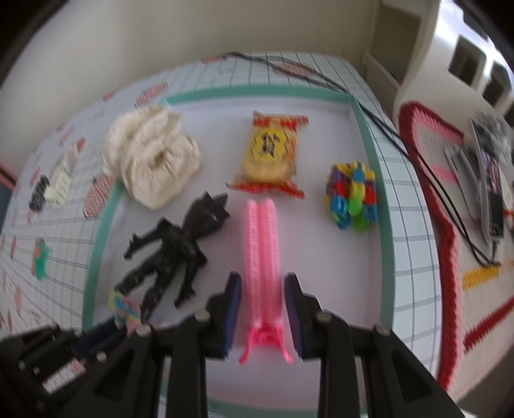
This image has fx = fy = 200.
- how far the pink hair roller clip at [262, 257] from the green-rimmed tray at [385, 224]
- Roughly 89 millimetres.
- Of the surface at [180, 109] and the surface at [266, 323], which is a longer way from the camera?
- I'd go with the surface at [180, 109].
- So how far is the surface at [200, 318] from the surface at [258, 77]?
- That's roughly 315 millimetres.
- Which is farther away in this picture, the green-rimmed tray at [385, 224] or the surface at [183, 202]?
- The more distant is the surface at [183, 202].
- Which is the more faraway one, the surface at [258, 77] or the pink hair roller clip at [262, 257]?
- It's the surface at [258, 77].
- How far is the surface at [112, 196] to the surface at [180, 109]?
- I get 142 millimetres.
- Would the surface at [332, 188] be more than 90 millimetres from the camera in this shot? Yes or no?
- yes
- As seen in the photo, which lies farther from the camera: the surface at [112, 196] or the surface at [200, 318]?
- It's the surface at [112, 196].
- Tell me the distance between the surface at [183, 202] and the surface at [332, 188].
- Roughly 122 millimetres in a straight line.
